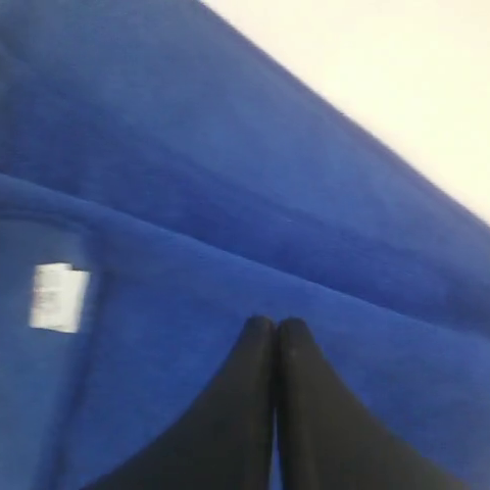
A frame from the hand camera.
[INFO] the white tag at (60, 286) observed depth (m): 0.215
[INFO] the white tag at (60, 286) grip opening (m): 0.021
